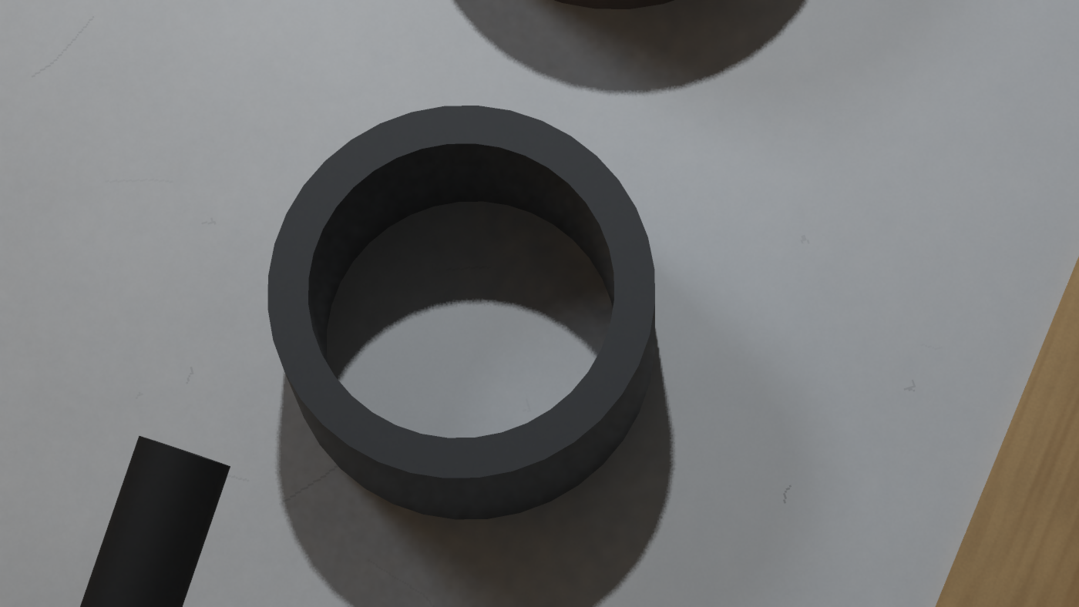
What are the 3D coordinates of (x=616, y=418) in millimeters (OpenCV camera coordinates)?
(19, 29, 819)

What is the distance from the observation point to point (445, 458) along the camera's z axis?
80.1 centimetres

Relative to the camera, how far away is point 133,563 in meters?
0.722

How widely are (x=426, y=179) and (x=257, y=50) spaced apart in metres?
0.069

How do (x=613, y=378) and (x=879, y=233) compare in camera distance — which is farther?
(x=879, y=233)

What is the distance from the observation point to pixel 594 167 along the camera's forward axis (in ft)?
2.690

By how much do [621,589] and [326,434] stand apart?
0.088m

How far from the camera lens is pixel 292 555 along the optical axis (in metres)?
0.844

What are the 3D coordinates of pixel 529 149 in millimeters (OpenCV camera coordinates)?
(-3, -38, 822)

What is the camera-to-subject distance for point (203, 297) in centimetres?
86.4

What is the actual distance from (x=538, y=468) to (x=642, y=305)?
4.8 cm

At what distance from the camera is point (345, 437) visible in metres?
0.803

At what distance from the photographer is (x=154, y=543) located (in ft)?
2.369

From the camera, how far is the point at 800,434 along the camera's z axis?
0.849m

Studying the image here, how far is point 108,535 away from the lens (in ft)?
2.387

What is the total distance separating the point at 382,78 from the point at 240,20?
1.67 inches

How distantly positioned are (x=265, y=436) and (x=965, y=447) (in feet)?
0.594

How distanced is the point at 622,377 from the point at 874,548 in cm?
8.7

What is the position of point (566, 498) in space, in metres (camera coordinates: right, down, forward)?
(0.007, 0.050, 0.846)
